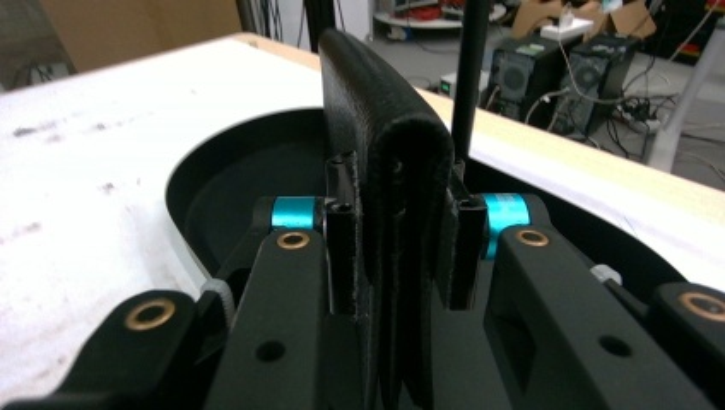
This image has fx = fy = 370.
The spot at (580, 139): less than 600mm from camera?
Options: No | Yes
No
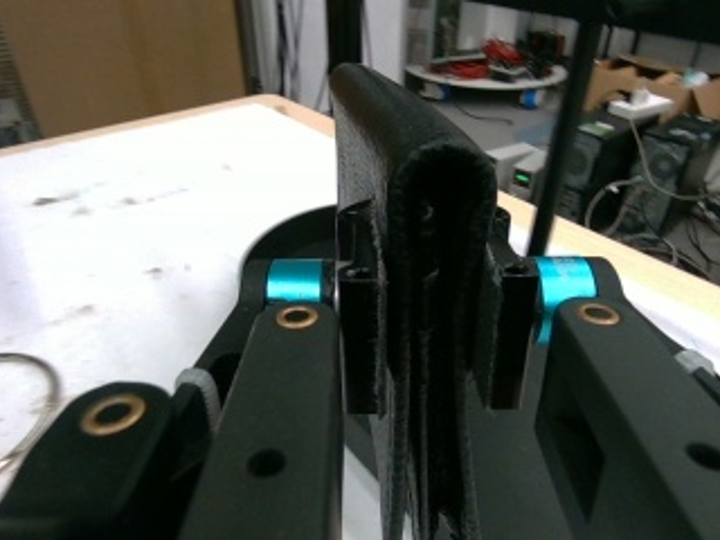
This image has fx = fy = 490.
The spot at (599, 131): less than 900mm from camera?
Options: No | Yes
No
